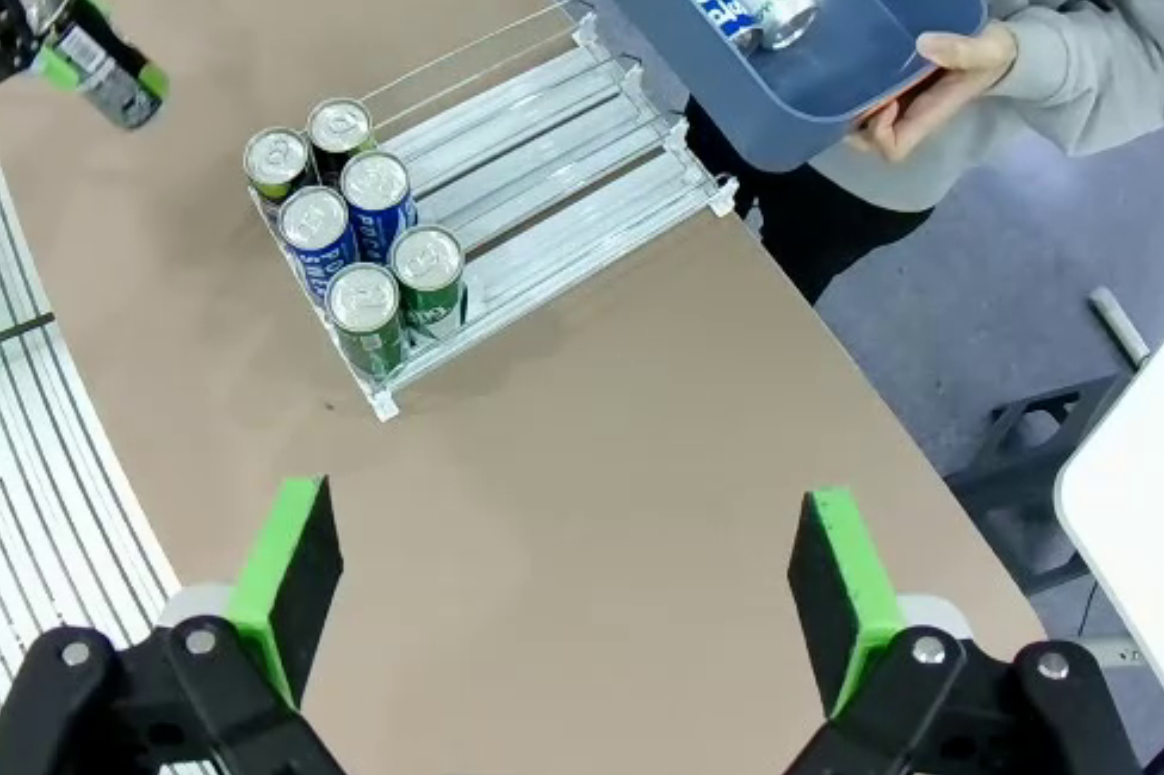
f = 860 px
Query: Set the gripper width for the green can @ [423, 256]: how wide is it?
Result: approximately 4.4 centimeters
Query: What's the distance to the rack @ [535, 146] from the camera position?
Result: approximately 80.6 centimeters
